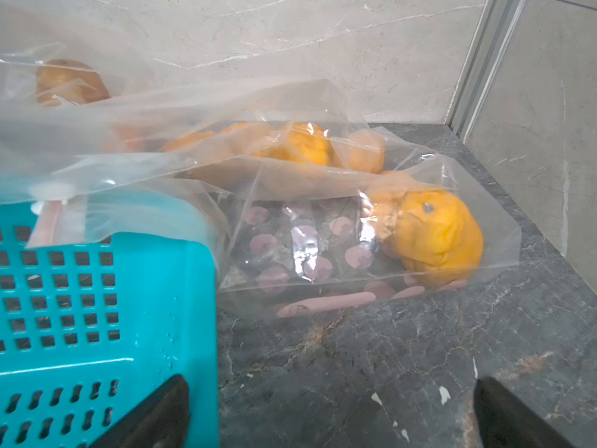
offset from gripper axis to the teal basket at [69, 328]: left: 16 centimeters, down: 4 centimeters
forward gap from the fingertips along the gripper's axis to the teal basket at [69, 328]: 6 centimeters
